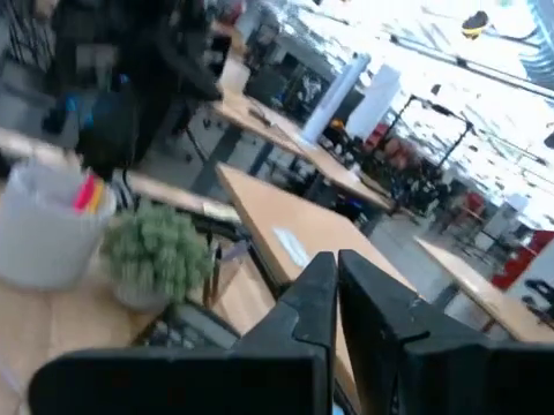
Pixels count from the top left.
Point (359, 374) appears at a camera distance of 7.9 cm.
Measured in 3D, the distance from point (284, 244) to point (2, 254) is 65.4 cm.
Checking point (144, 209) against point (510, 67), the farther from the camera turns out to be point (510, 67).
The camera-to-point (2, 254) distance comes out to 45.1 cm.
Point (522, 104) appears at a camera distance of 424.8 cm.
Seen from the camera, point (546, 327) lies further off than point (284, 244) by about 163.3 cm.
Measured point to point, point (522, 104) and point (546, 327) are 280.1 cm apart.
